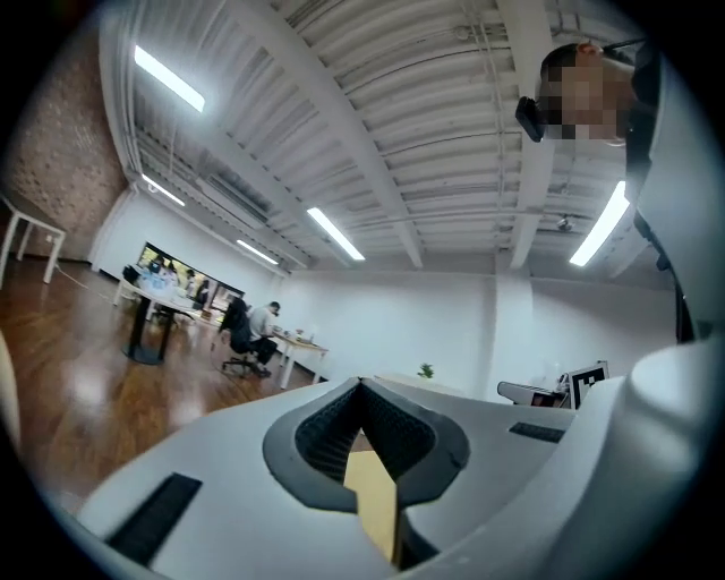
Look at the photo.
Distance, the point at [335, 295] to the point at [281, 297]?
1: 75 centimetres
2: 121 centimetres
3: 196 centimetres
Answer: 3
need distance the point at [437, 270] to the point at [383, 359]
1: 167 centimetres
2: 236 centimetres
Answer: 1
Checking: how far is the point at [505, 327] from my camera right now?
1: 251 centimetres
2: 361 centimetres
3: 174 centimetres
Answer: 3
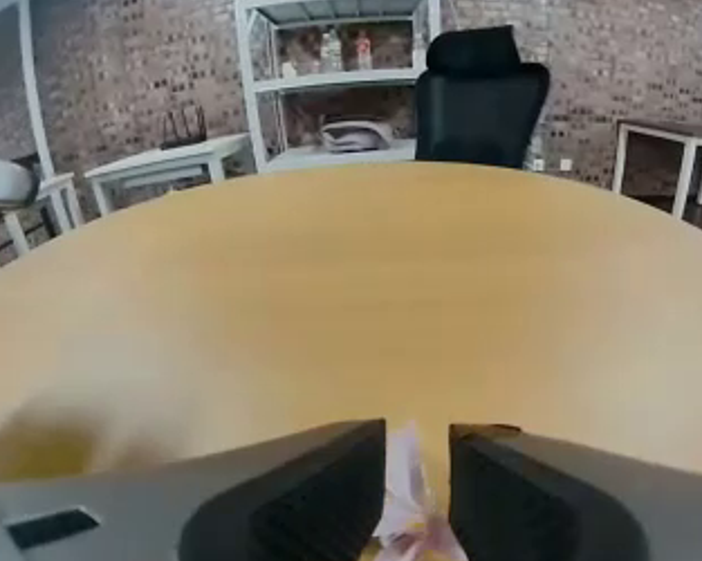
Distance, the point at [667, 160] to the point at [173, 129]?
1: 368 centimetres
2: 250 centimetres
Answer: 1
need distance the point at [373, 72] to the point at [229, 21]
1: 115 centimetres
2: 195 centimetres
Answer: 1
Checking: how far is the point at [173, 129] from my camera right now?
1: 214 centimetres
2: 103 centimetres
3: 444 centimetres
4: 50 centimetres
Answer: 1
